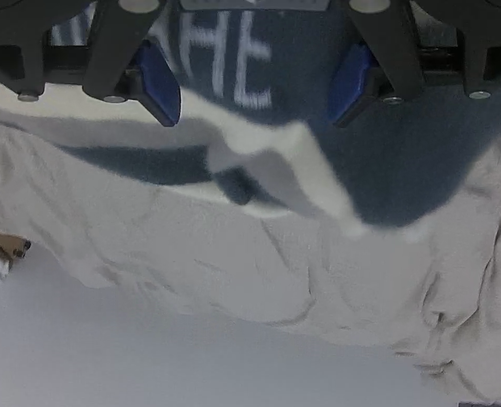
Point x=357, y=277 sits 50.4 cm from the camera.
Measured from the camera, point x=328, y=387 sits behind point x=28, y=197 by 60.5 cm.
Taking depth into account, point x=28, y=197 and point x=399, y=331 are 65.8 cm apart.
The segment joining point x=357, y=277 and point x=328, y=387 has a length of 83.9 cm.
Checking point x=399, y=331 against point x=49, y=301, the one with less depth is point x=399, y=331.
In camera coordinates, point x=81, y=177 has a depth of 48.5 cm.
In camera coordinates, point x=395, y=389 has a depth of 119.8 cm.
